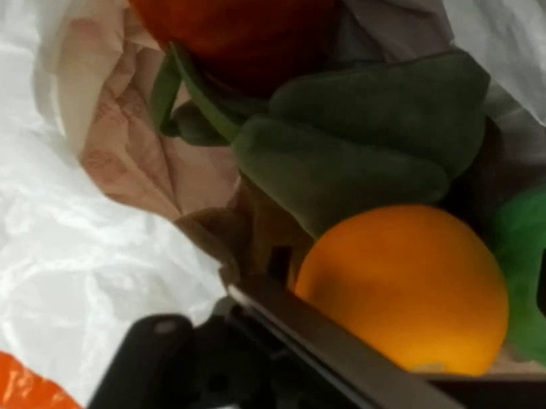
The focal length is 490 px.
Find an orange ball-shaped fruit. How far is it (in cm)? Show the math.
Position in the image: (404, 288)
Opposite edges: (333, 227), (503, 343)
Size in pixels = √((503 - 333)² + (343 - 227)²) = 206 px
Real size ≈ 6.1 cm
Depth = focal length · real size / size in pixels = 490 · 6.1 / 206 = 14.5 cm
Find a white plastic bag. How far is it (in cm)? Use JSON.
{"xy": [63, 249], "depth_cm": 14.8}
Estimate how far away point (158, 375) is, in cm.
9.1
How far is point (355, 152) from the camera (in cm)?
16.5
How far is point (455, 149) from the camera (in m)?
0.173
